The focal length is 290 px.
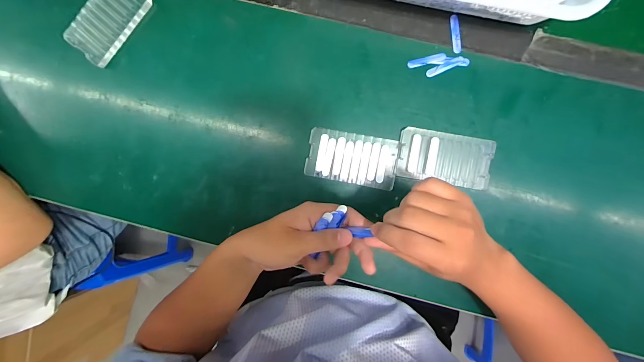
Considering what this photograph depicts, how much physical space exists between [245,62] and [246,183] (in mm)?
171

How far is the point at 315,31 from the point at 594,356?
0.502 metres

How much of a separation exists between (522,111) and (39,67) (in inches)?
27.54

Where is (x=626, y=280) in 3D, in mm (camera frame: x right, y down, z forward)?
(428, 140, 411)

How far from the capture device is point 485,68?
393 millimetres

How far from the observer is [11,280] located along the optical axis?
0.531 metres

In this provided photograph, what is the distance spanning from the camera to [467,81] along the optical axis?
0.397 meters

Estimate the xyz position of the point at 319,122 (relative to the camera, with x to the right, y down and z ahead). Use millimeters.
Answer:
(-4, -83, 413)

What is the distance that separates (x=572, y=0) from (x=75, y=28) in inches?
25.78

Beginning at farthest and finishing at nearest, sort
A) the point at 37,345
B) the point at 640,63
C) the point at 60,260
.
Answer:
the point at 37,345, the point at 60,260, the point at 640,63

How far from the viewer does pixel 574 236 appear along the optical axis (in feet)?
1.317

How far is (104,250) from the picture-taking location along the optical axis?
726mm

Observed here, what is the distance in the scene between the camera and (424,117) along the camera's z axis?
401 mm

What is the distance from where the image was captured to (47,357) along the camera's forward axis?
2.721ft

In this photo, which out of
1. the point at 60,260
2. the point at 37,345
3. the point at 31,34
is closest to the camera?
the point at 31,34

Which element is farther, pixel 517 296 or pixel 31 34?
pixel 31 34

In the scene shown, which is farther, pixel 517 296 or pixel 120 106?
pixel 120 106

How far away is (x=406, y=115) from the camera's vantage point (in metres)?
0.401

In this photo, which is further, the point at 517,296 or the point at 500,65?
the point at 500,65

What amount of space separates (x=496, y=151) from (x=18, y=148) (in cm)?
70.7

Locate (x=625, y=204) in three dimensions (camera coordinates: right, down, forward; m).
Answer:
(0.415, 0.033, 0.400)

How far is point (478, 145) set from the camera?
0.393m

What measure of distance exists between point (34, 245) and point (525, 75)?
74.5 centimetres
